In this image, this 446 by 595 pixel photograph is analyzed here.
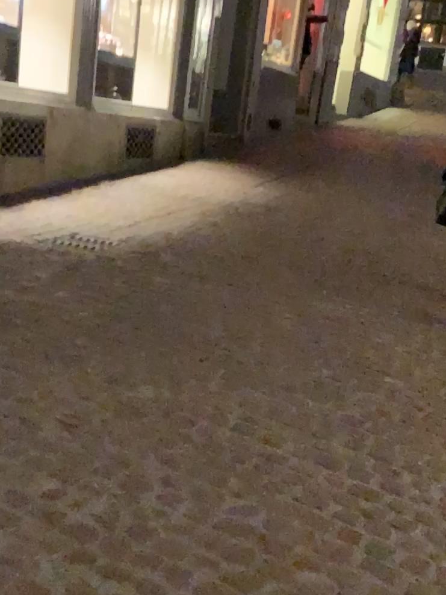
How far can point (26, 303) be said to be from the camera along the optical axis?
436cm

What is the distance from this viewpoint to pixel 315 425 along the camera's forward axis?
349 centimetres

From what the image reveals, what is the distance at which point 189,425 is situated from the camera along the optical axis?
129 inches

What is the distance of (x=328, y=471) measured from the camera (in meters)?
3.12

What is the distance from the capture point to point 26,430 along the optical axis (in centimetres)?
299

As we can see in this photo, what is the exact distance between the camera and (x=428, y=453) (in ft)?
11.3

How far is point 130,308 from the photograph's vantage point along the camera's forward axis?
4.57m

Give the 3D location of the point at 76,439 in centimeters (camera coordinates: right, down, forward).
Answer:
(-47, 45, 300)

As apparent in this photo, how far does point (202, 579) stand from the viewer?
7.61ft

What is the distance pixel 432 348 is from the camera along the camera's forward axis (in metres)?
4.85
